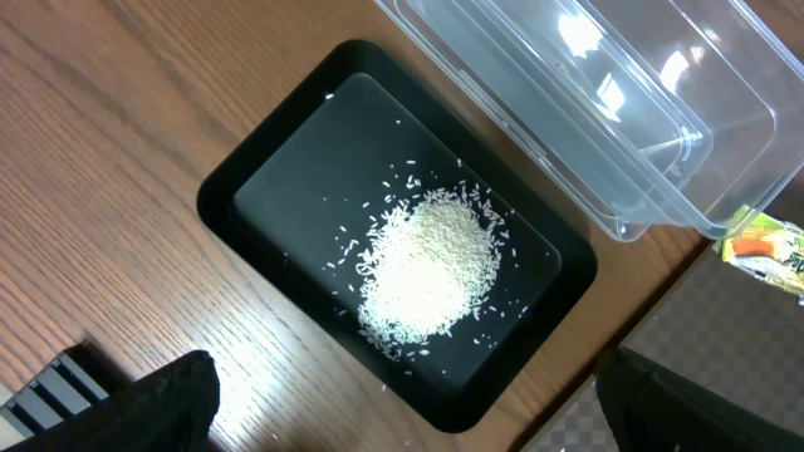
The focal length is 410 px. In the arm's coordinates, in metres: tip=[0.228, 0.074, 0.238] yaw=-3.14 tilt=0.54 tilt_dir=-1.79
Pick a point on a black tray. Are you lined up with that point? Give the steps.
Black tray: at (358, 123)
Where the gripper would land: (364, 286)
Offset right in the image ≈ -0.008 m
Offset up in the image ≈ 0.138 m
Image right, in the arm's axes = (cos(yaw), sin(yaw)) = (cos(-3.14), sin(-3.14)) = (-1.000, -0.002)
Image up, in the arm's axes = (-sin(yaw), cos(yaw)) = (0.002, -1.000)
Move = offset right × image right + offset up × image up = -0.008 × (-1.000, -0.002) + 0.138 × (0.002, -1.000) = (0.008, -0.138) m
New position = tip + move = (0.228, 0.074) + (0.008, -0.138) = (0.236, -0.064) m
Distance to move = √(0.008² + (-0.138)²) = 0.138 m
Lined up (within 0.02 m)? 0.138 ≥ 0.02, so no
